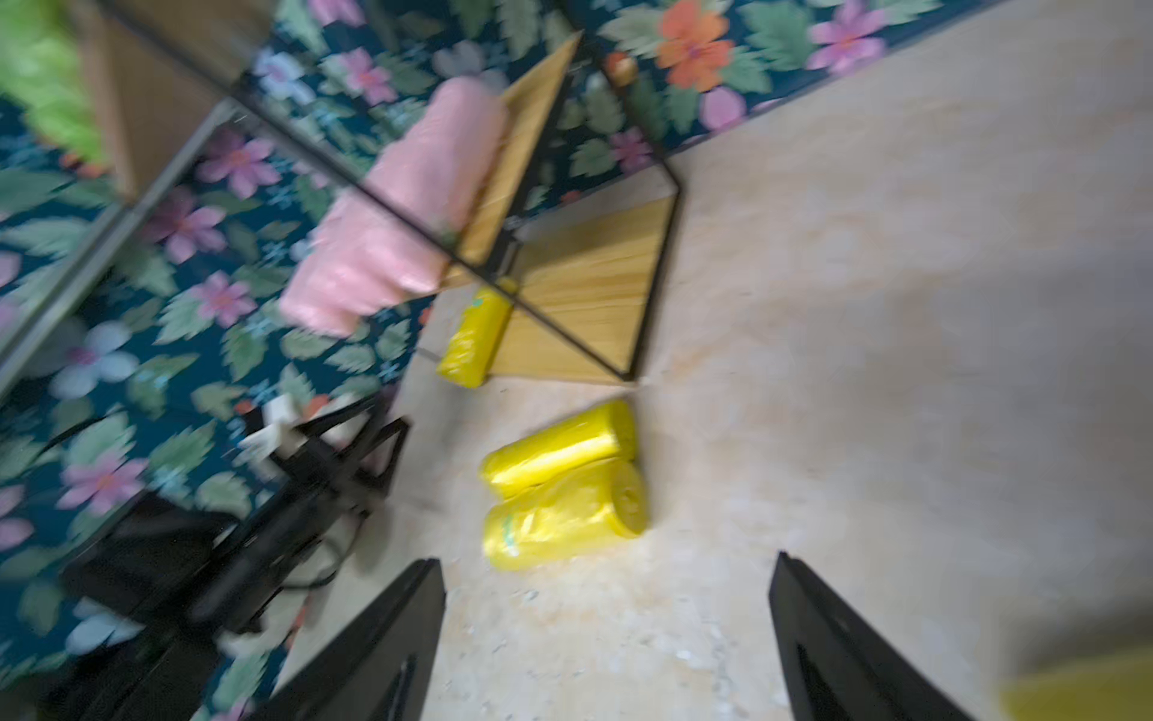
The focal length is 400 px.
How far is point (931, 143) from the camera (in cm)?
28.1
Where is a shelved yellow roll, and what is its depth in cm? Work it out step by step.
Pixel: (470, 354)
Edges: (458, 328), (498, 347)
Span in pixels = sqrt((498 - 458)**2 + (347 - 328)**2) = 44 px
True span ~ 5.2 cm
Distance from the camera = focal length * true span / span in pixels = 400 * 5.2 / 44 = 47.3 cm
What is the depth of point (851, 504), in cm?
22.5
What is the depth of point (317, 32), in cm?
50.1
